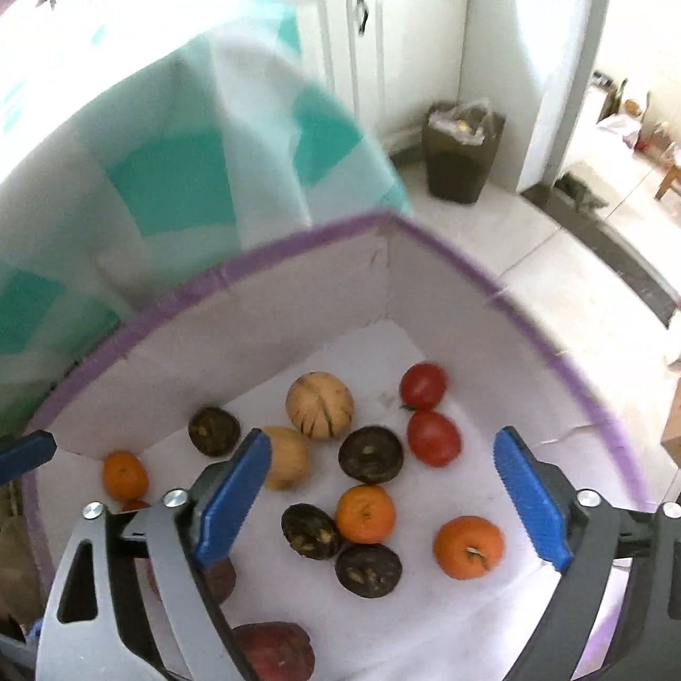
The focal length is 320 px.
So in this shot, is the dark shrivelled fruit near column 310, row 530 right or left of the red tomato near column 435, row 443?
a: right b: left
b
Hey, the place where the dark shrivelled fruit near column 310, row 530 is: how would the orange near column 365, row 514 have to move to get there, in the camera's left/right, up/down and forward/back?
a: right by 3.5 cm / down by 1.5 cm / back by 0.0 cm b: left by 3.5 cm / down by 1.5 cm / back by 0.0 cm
b
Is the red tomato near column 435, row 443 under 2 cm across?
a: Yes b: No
b
